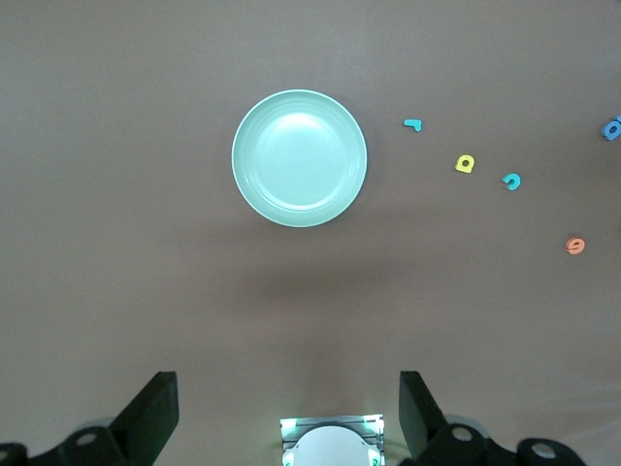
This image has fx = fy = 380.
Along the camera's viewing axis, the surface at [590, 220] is 593 millimetres out.
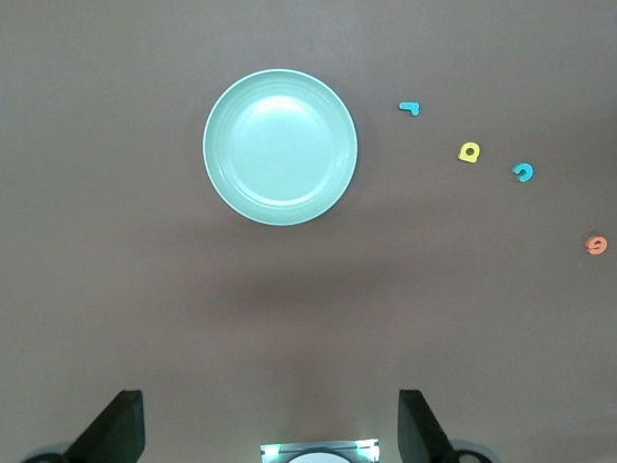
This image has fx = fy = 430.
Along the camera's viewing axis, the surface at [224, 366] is 660 millimetres out.
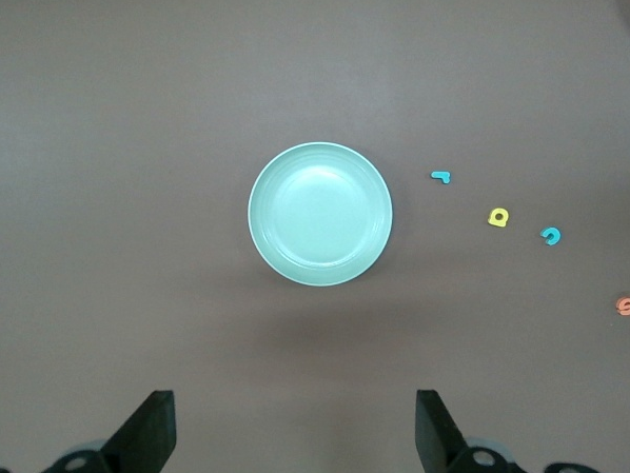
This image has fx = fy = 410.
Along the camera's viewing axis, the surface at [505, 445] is 621 millimetres out.
